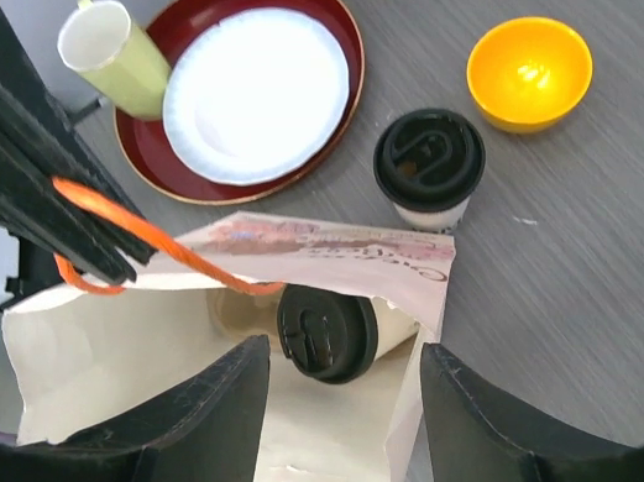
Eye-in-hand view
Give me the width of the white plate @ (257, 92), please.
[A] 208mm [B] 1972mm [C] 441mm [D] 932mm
A
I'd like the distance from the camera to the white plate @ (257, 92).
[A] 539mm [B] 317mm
A
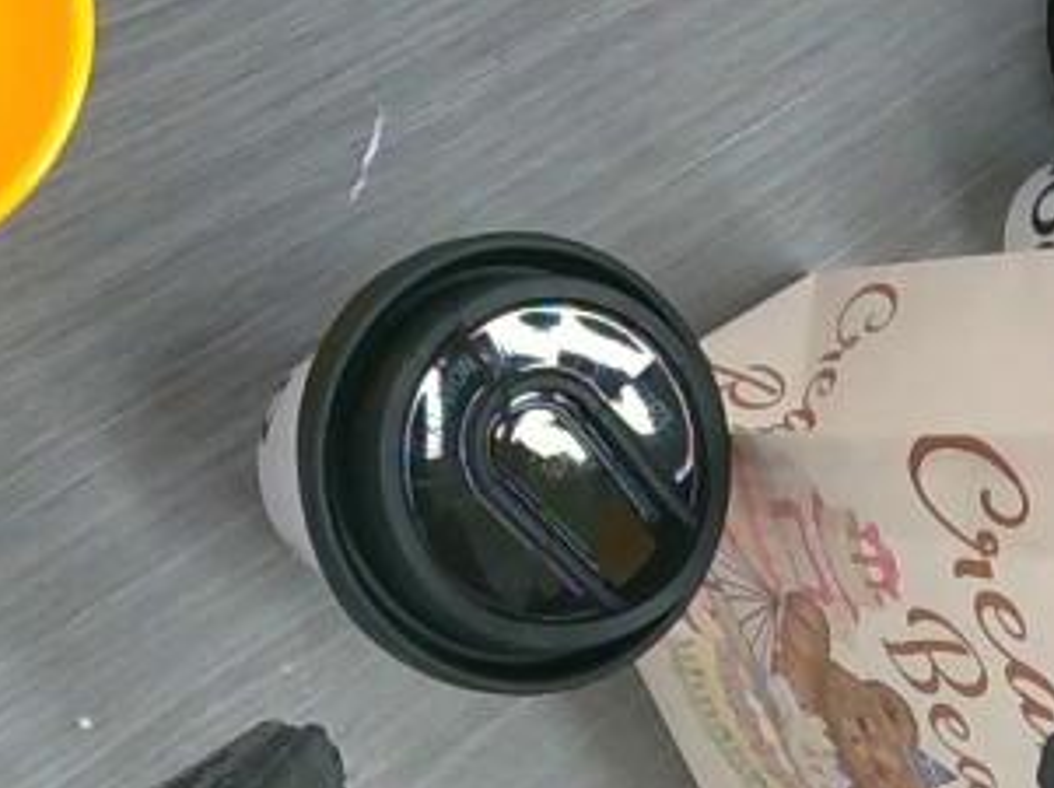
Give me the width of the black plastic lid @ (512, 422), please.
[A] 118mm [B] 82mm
B
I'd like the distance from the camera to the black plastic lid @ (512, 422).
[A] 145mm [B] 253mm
B
